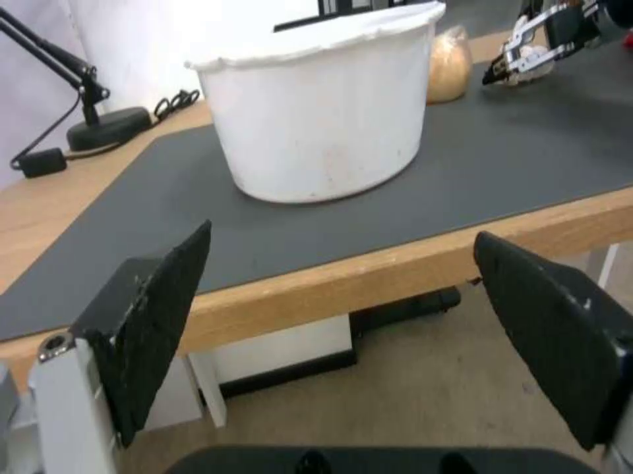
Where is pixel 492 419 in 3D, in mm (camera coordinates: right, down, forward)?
(518, 399, 930)

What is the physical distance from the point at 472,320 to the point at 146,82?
1.193m

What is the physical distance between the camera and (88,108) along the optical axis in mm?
589

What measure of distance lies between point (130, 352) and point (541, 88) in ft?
1.562

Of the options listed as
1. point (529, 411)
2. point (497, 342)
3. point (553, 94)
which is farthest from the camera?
point (497, 342)

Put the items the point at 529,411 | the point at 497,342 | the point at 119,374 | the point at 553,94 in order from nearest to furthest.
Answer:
the point at 119,374
the point at 553,94
the point at 529,411
the point at 497,342

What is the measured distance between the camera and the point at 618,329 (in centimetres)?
6.9

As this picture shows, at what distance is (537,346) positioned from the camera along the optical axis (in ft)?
0.290

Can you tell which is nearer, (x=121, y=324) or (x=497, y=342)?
(x=121, y=324)

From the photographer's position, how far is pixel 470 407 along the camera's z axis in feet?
3.163

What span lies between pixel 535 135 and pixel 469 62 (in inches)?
5.89

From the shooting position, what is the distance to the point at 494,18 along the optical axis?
9.389ft

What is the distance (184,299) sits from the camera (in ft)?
0.347

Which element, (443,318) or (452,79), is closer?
(452,79)

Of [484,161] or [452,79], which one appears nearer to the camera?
[484,161]

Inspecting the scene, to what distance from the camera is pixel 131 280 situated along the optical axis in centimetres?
8.8

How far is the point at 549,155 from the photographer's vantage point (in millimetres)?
260

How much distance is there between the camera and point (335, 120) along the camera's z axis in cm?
22.5

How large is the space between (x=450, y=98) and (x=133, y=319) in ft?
1.379

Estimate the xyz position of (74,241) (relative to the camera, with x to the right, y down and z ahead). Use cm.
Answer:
(-21.7, 0.2, 28.6)

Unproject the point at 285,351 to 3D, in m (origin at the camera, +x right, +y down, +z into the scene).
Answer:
(-0.103, 0.292, 1.103)

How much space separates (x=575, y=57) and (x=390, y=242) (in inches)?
18.18

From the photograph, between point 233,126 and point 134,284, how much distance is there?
0.591 ft
